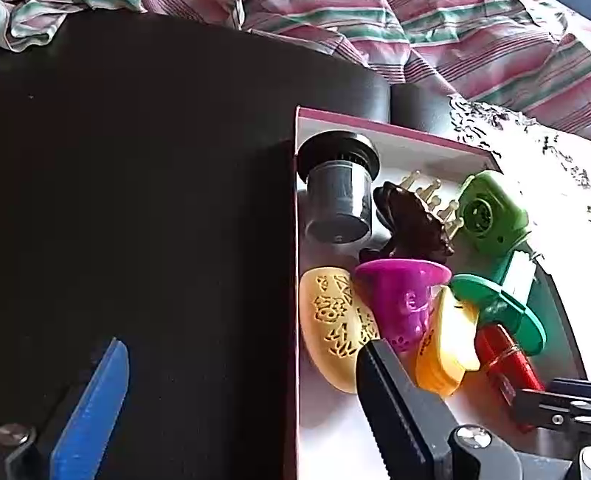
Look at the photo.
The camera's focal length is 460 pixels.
- Between the point at (583, 248) and the point at (146, 155), what's the distance? I need it in millimetres. Leave out the unit.
= 419
- Ranking the point at (484, 343) and the point at (54, 354) by distance from the camera, which comes out farther?
= point at (484, 343)
- what depth is the point at (146, 155) at
I need it in millimetres. Leave out the unit.
= 336
- Who's closer to the camera, the point at (401, 200) or the point at (583, 248)?
= point at (401, 200)
